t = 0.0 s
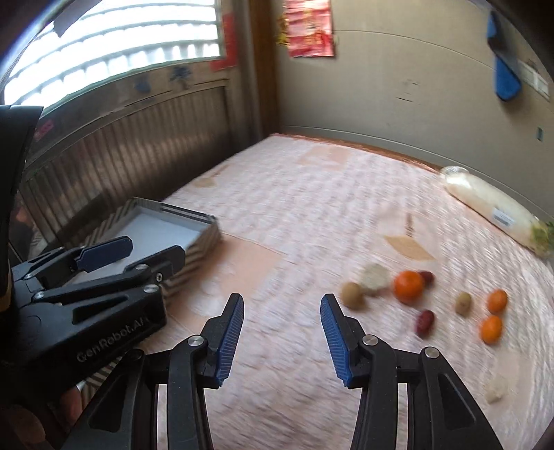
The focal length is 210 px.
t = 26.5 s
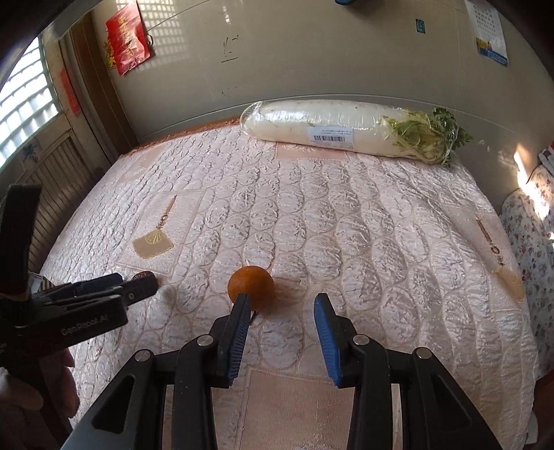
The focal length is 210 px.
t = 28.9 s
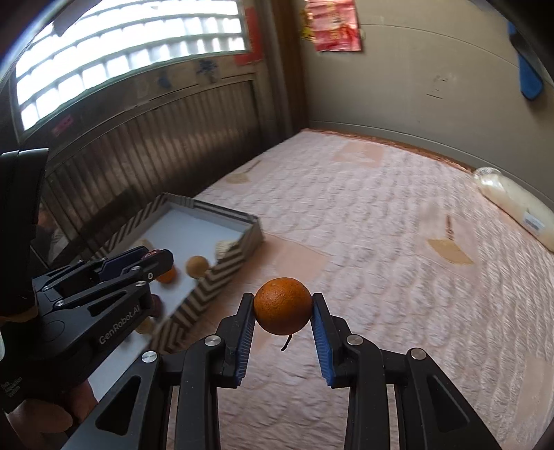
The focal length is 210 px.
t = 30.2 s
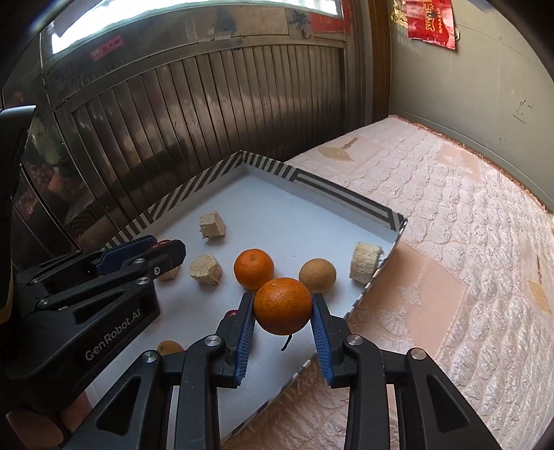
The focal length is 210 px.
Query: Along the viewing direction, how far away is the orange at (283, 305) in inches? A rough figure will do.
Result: 4 inches
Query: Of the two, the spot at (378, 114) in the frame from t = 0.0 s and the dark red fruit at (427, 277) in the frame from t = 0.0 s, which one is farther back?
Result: the spot at (378, 114) in the frame from t = 0.0 s
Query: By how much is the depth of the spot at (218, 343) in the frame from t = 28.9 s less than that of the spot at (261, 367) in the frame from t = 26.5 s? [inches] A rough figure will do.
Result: 2 inches
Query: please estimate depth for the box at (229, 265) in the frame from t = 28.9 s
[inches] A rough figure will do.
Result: 9 inches
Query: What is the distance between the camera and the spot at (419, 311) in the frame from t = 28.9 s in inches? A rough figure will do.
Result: 7 inches
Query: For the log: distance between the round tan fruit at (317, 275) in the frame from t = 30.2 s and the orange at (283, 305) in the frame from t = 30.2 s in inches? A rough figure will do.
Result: 2 inches
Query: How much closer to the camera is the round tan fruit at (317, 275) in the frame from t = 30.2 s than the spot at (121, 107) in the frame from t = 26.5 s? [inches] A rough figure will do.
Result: 14 inches
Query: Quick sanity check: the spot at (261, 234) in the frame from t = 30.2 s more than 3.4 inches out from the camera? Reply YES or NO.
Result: YES
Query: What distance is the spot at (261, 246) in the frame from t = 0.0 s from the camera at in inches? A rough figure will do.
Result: 10 inches
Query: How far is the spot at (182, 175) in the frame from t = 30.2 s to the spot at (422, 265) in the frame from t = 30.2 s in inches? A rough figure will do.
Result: 14 inches
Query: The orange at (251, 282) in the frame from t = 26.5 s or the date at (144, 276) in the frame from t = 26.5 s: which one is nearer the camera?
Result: the orange
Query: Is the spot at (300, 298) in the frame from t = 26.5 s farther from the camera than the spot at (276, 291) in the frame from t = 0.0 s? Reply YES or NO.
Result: NO
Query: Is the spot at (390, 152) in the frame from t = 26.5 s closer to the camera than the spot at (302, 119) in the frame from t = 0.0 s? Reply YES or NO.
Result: YES
